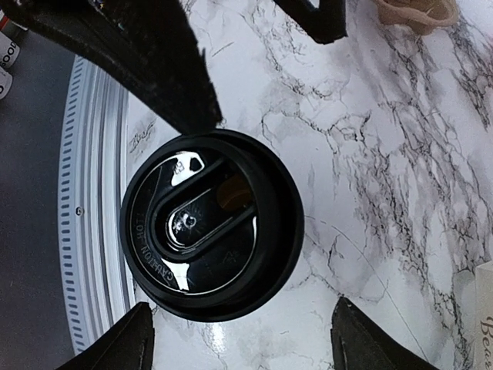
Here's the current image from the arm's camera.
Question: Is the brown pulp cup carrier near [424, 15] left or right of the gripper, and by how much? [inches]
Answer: right: 6.7

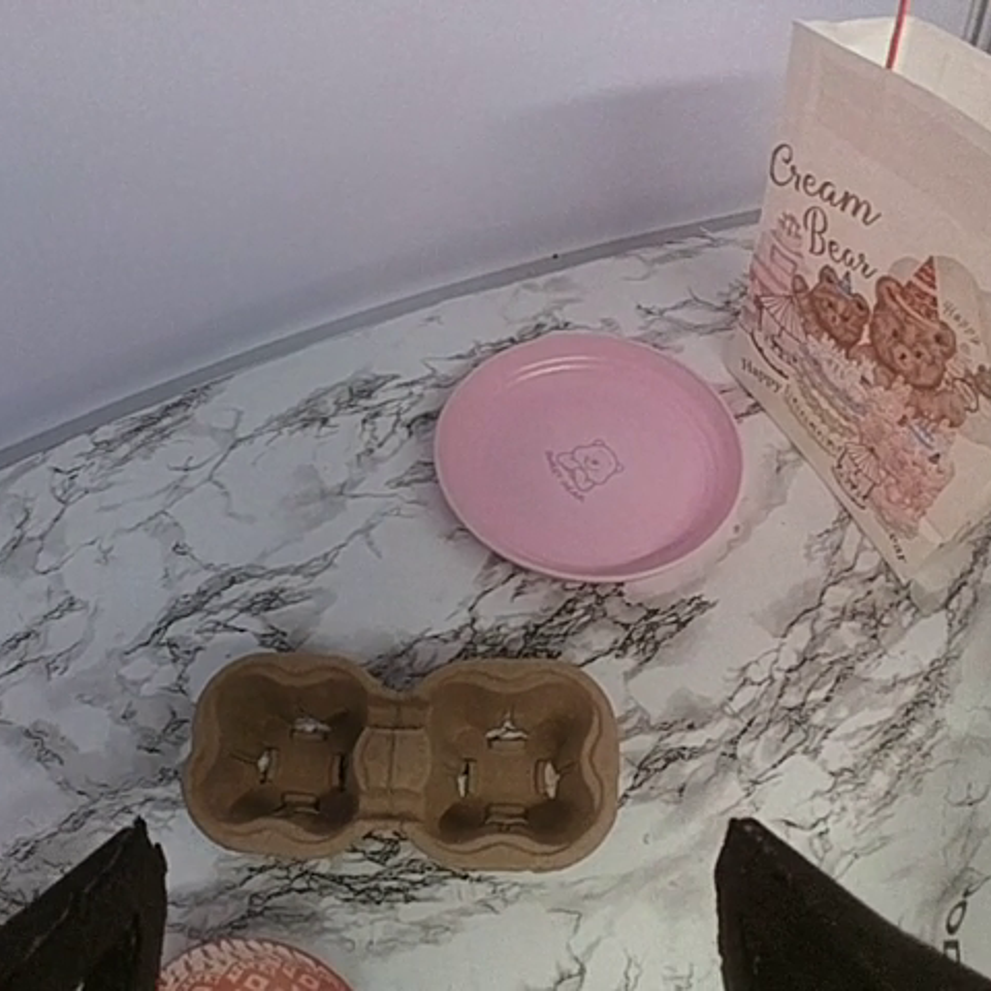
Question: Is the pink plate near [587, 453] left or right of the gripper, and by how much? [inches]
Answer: right: 3.9

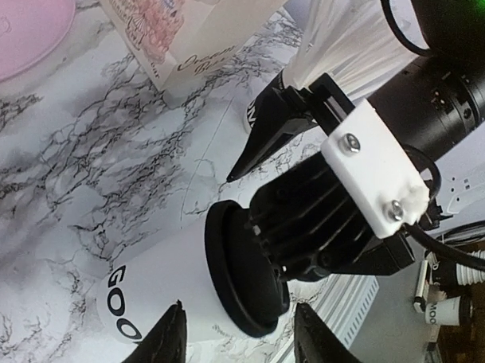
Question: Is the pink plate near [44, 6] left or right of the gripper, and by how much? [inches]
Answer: left: 9.4

